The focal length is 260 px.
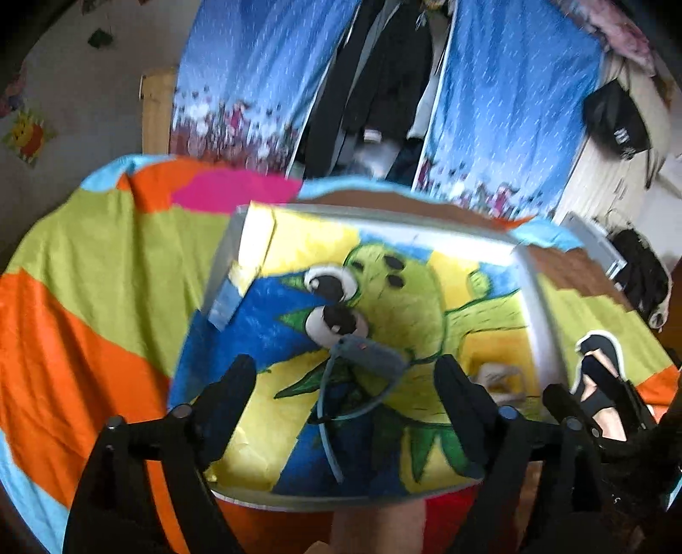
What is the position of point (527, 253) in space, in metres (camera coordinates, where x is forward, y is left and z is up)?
(0.283, -0.246, 0.034)

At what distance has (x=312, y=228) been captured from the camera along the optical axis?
0.259 meters

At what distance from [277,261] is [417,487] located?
0.789 ft

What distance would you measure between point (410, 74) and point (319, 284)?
0.902 m

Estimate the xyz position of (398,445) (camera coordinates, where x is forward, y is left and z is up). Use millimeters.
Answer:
(176, -47, -135)

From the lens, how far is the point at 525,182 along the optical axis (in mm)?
782

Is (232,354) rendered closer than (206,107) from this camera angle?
Yes

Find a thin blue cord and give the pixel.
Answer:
[321,410]

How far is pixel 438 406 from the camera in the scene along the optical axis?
199 millimetres

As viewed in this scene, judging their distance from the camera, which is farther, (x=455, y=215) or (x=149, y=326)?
(x=455, y=215)

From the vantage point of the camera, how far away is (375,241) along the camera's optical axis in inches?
11.00

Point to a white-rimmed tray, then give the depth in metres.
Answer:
(384,215), 0.274 metres

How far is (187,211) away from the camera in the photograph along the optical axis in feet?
1.001

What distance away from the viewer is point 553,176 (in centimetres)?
72.6

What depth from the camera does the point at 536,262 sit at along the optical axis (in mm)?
363

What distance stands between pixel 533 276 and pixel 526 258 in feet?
0.089

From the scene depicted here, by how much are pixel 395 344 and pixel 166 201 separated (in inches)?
14.53

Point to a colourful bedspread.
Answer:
[93,277]

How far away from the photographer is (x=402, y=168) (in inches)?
44.38

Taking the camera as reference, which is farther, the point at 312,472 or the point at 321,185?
the point at 321,185
